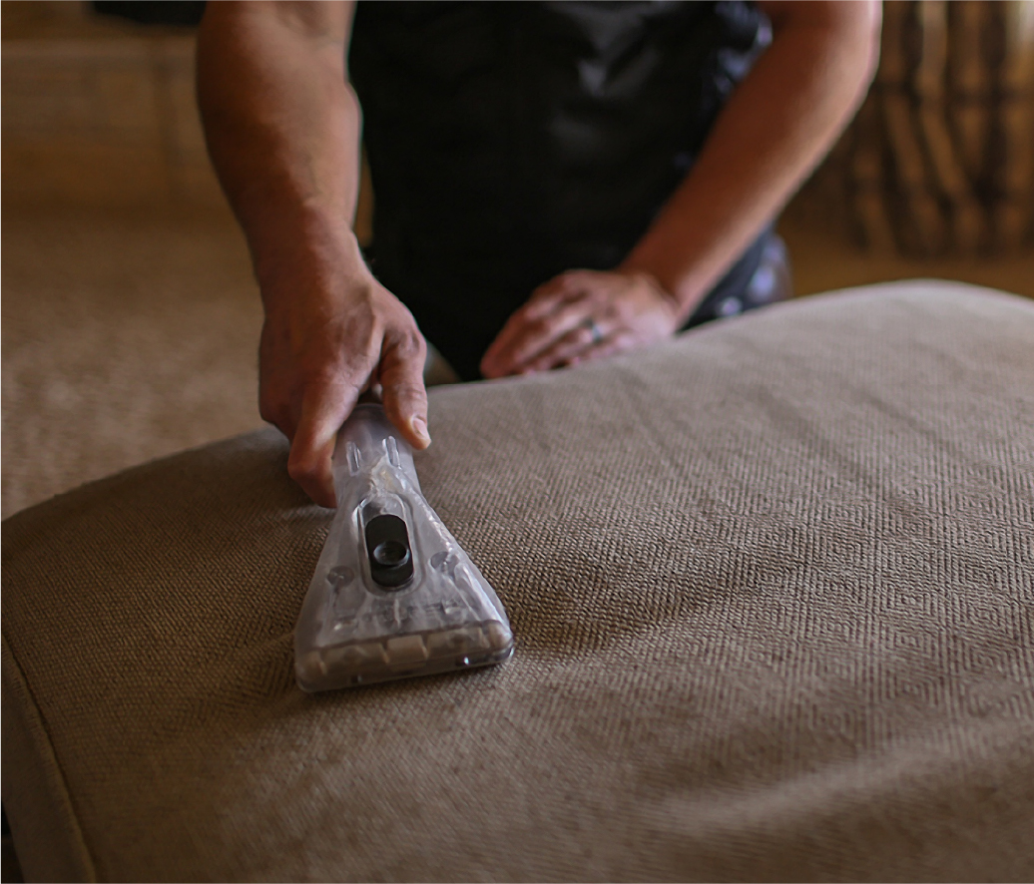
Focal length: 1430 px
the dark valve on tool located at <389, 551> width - 2.1cm
